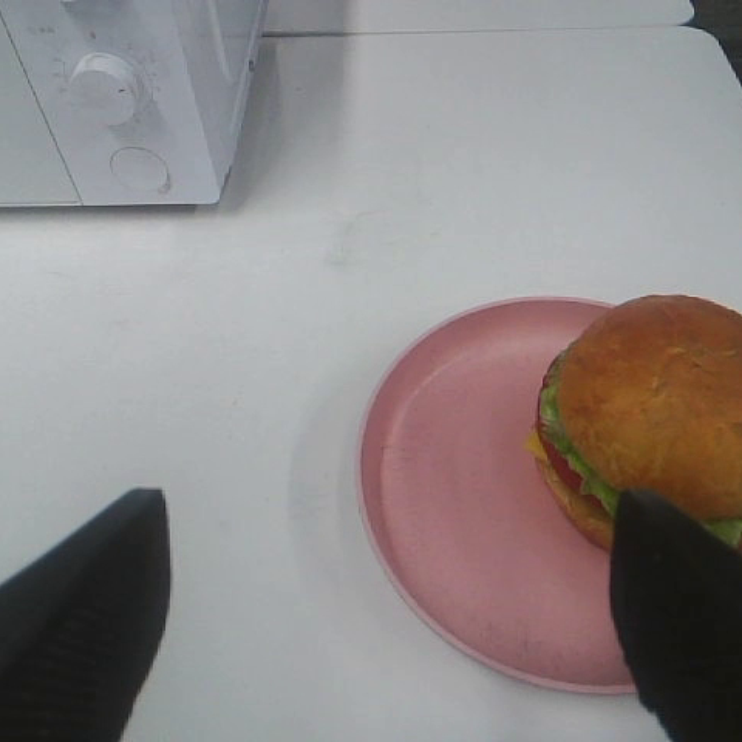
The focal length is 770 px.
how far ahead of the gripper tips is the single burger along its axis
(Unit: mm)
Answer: 161 millimetres
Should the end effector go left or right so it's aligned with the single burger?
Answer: right
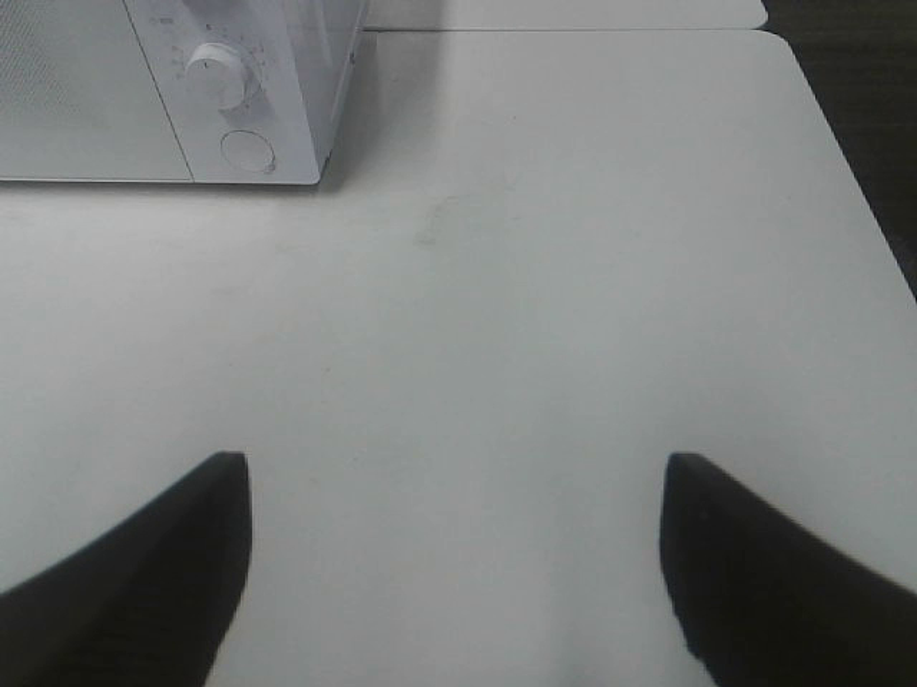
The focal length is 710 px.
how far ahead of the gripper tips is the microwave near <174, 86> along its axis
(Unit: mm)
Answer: 390 millimetres
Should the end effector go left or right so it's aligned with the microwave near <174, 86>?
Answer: left
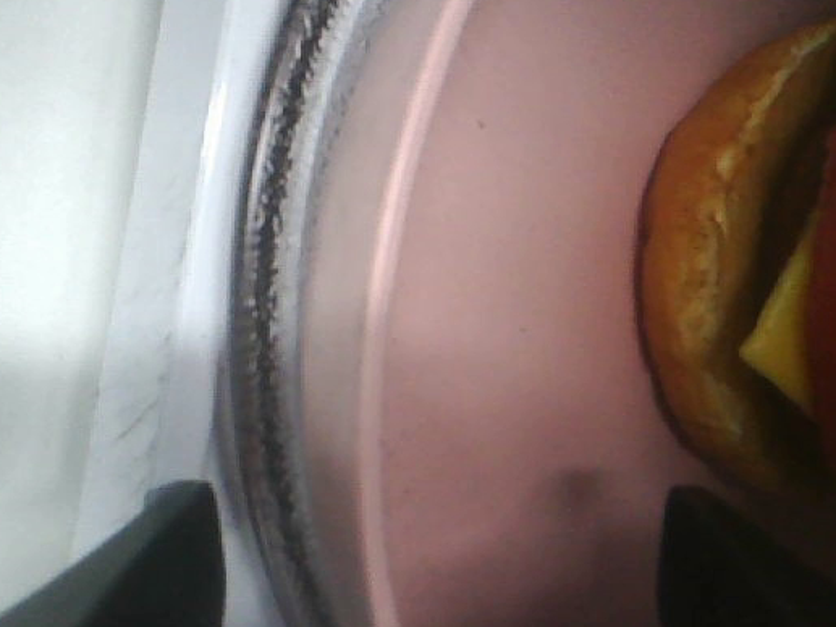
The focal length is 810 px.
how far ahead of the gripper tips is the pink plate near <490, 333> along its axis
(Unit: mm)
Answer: 39 millimetres
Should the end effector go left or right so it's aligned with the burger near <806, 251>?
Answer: right
